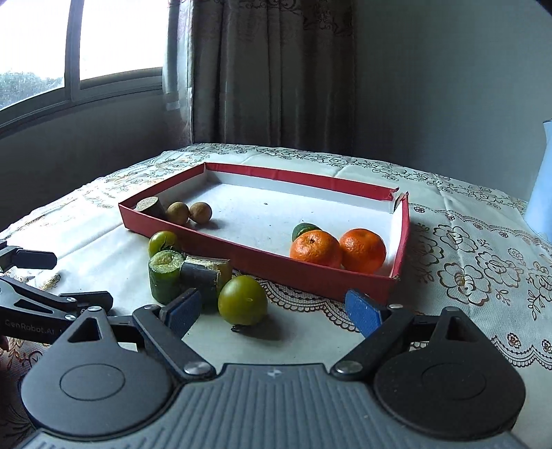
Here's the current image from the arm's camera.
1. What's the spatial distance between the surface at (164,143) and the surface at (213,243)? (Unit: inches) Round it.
I get 32 inches.
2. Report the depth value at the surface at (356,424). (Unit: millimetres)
38 millimetres from the camera.
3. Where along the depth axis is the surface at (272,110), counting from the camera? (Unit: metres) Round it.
Roughly 0.90 metres from the viewpoint.
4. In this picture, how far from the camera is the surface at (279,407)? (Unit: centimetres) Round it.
I'd estimate 4 centimetres.
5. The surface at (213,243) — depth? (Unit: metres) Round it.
Somewhere near 0.22 metres.
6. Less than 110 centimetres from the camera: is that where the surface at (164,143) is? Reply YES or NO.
YES
